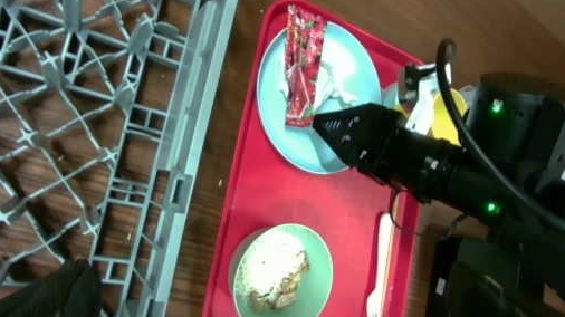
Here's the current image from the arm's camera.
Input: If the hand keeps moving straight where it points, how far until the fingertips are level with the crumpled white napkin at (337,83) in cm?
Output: 39.0 cm
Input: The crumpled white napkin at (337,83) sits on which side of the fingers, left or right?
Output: right
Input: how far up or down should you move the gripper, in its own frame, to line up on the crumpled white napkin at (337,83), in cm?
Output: down: 5.6 cm
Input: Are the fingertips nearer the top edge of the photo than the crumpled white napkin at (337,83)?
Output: no
